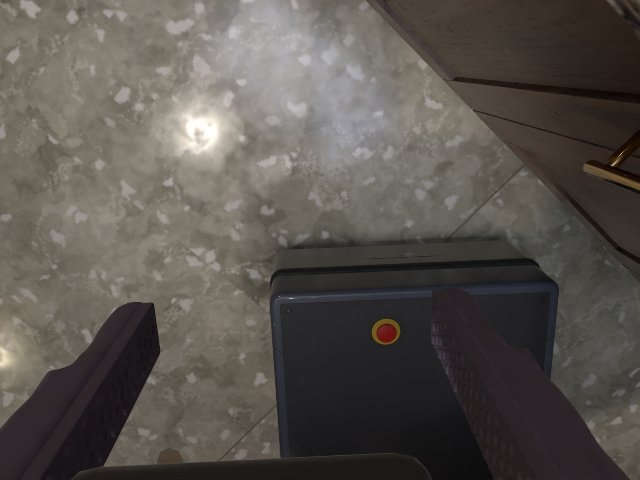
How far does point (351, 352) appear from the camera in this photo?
946 millimetres

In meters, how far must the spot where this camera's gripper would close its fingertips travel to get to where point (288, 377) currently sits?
0.82

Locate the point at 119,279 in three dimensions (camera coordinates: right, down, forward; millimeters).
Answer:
(-420, 83, 1173)

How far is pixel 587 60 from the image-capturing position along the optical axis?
1.334 feet

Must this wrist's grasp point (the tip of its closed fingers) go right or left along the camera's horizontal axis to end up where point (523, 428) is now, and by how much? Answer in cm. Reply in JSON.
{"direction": "right", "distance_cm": 4.4}

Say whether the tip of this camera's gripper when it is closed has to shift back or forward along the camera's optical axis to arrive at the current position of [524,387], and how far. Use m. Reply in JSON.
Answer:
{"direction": "back", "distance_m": 0.055}

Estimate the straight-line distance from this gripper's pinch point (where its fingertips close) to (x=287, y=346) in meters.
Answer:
0.79

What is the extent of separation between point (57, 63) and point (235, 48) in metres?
0.33

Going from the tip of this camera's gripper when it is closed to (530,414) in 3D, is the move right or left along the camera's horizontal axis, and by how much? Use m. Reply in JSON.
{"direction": "right", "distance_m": 0.046}

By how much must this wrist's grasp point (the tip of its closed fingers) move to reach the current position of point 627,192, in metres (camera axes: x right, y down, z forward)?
(0.346, -0.077, 0.451)

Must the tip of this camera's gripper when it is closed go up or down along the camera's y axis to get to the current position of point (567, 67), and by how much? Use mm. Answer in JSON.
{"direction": "up", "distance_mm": 163}

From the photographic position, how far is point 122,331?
0.14 m

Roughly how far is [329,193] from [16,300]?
69.8 cm

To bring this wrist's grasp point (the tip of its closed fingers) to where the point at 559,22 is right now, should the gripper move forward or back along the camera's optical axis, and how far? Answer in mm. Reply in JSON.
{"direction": "forward", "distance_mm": 224}

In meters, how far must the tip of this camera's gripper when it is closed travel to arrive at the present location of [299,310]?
0.76

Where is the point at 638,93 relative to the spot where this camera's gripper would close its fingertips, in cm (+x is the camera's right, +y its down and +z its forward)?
(22.6, -12.5, 21.7)

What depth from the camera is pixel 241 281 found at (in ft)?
3.88

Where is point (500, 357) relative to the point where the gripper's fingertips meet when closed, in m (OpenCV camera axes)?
(0.047, 0.002, -0.043)

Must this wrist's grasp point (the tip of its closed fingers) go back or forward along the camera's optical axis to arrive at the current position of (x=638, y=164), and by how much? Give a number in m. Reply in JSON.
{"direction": "forward", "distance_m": 0.313}

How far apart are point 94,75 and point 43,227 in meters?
0.33
